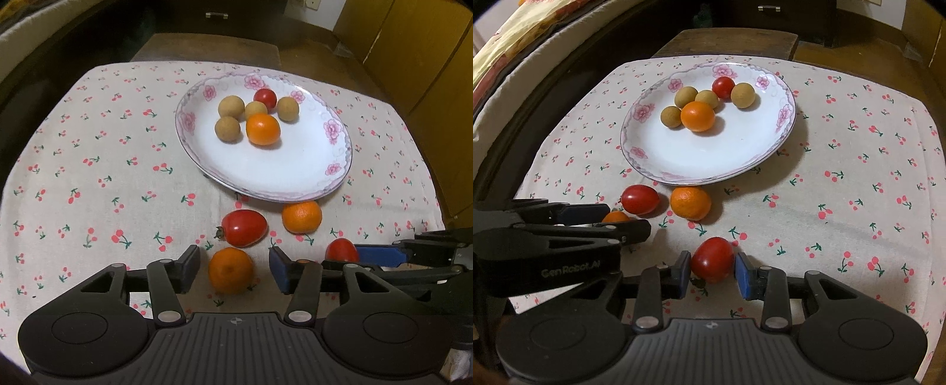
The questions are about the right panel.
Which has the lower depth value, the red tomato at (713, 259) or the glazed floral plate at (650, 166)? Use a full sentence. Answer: The nearer to the camera, of the red tomato at (713, 259) and the glazed floral plate at (650, 166), is the red tomato.
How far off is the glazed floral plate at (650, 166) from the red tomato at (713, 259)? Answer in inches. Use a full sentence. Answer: A string stretched from the red tomato at (713, 259) to the glazed floral plate at (650, 166) would measure 4.5 inches.
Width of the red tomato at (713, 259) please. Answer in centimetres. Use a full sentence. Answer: From the image, the width of the red tomato at (713, 259) is estimated at 2.8 centimetres.
